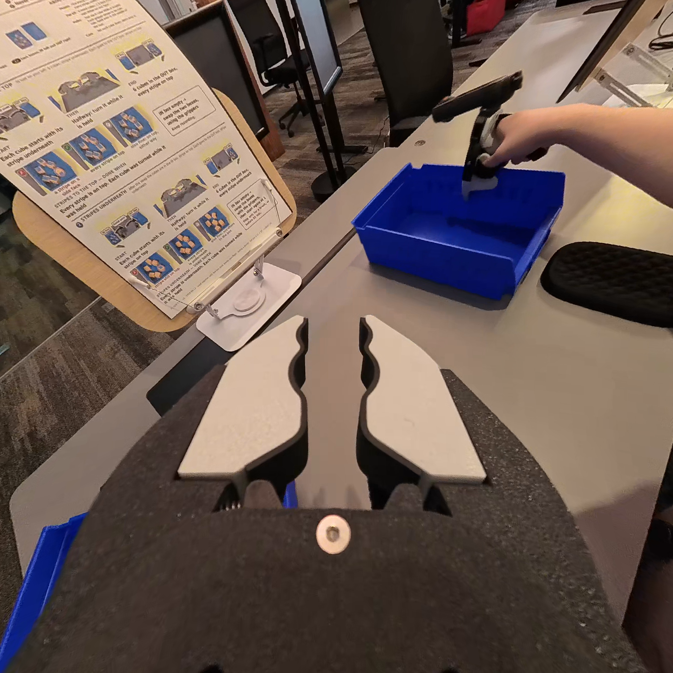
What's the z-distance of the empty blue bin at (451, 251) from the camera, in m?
roughly 0.438 meters
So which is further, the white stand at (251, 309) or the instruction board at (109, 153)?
the white stand
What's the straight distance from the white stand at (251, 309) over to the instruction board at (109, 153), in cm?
roughly 32.1 centimeters
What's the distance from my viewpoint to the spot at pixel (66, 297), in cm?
roughly 252.8 centimeters
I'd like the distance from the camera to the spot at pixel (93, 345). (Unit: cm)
roughly 197.8 centimeters
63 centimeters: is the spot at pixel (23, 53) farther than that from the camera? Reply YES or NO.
NO
